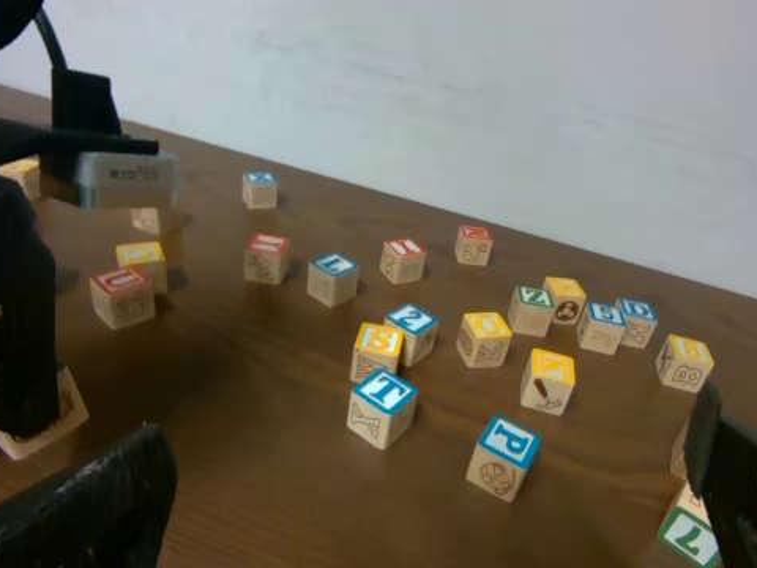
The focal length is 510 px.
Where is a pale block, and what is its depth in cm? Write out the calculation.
Position in the image: (483, 336)
Edge pixels: (484, 313), (484, 366)
Apparent size = 366 - 313 = 53 px
True size: about 4.0 cm
Depth = focal length * true size / apparent size = 510 * 4.0 / 53 = 38.5 cm
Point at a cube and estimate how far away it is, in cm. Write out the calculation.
Position in the image: (409, 317)
Edge pixels: (404, 304), (425, 355)
Apparent size = sqrt((425 - 404)^2 + (355 - 304)^2) = 55 px
True size: about 4.1 cm
Depth = focal length * true size / apparent size = 510 * 4.1 / 55 = 38.0 cm
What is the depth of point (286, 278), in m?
0.443
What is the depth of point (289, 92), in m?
0.628
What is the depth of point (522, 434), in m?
0.292
